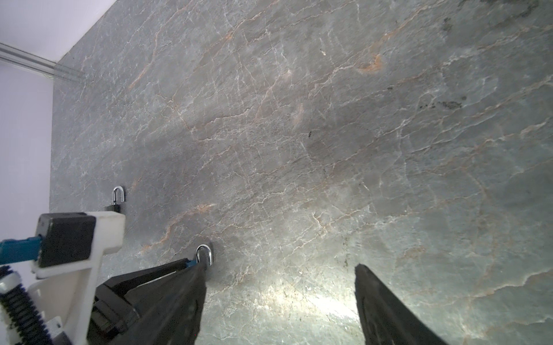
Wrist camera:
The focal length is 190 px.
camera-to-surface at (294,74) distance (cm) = 20
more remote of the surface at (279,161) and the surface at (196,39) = surface at (196,39)
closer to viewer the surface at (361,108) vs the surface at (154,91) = surface at (361,108)
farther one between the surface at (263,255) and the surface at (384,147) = surface at (263,255)
